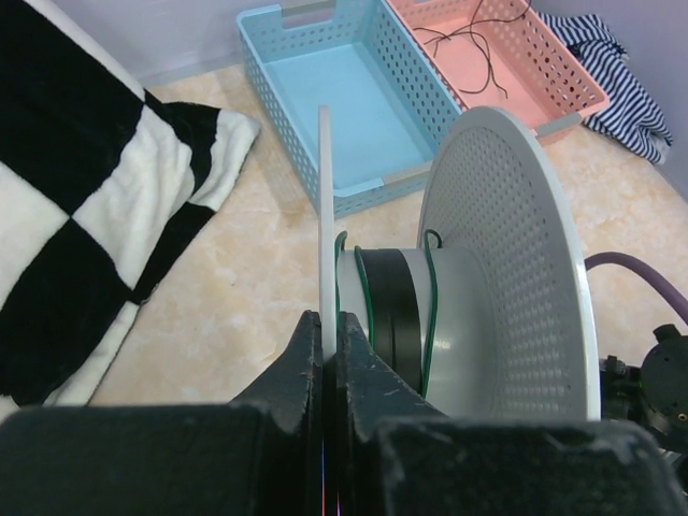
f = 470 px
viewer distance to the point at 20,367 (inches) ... 13.8
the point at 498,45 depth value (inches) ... 29.6
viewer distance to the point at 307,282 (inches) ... 21.3
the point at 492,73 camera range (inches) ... 29.0
